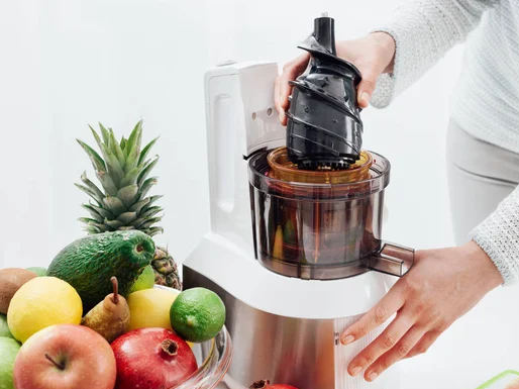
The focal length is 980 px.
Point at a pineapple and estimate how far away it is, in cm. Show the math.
Location: (126, 193)
Edge pixels: (100, 124), (161, 284)
Size in the image = √((161 − 100)² + (284 − 124)²) = 171 px
Actual size ≈ 22.4 cm
Distance from the camera = focal length × actual size / size in the image = 980 × 22.4 / 171 = 128.4 cm
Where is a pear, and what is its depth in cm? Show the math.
Location: (109, 315)
Edge pixels: (102, 335), (117, 280)
Size in the image = √((117 − 102)² + (335 − 280)²) = 57 px
Actual size ≈ 5.8 cm
Distance from the camera = focal length × actual size / size in the image = 980 × 5.8 / 57 = 99.7 cm
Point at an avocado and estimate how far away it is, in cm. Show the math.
Location: (103, 264)
Edge pixels: (49, 276), (154, 246)
Size in the image = √((154 − 49)² + (276 − 246)²) = 109 px
Actual size ≈ 11.4 cm
Distance from the camera = focal length × actual size / size in the image = 980 × 11.4 / 109 = 102.5 cm
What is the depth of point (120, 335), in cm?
99.5
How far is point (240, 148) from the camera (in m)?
1.17
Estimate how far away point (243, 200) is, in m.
1.20
